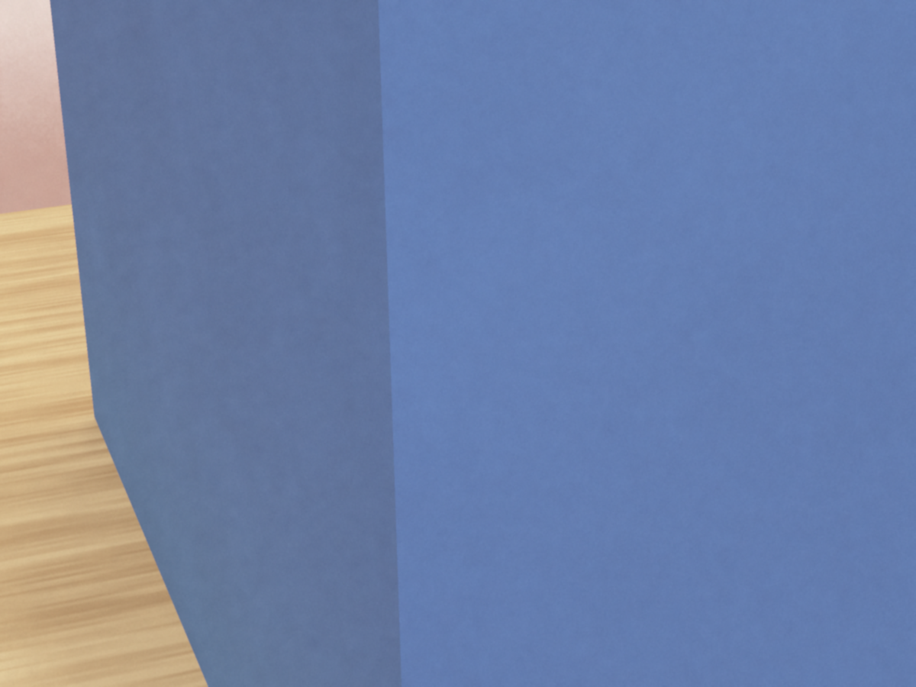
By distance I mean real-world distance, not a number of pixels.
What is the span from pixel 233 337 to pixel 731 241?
0.397 ft

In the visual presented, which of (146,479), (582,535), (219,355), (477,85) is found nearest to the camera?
(477,85)

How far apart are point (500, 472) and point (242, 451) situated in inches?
4.24

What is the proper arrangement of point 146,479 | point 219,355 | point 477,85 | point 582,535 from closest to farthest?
1. point 477,85
2. point 582,535
3. point 219,355
4. point 146,479

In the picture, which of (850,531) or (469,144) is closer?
(469,144)

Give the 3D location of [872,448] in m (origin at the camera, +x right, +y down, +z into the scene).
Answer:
(0.063, 0.016, 0.302)

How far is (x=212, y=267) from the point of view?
376 mm

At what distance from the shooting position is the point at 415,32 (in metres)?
0.249

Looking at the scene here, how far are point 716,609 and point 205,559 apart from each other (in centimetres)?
16.4

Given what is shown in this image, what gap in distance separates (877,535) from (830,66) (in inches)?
3.11

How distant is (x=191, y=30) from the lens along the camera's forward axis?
0.359 metres

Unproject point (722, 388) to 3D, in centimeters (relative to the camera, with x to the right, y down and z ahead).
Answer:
(3.8, 0.6, 28.8)

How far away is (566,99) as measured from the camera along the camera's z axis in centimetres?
26.0

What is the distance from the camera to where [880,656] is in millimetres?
320

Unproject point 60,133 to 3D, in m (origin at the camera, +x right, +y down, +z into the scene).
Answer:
(-0.185, -0.098, 0.924)

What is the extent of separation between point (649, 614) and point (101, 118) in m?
0.233

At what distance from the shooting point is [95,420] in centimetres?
58.7

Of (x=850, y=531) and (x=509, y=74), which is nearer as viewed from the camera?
(x=509, y=74)

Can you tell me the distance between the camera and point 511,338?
272mm

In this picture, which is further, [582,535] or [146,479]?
[146,479]

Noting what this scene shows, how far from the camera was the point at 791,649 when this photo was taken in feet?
1.027

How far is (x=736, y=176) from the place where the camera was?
27.4 centimetres

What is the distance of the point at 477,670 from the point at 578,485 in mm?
32
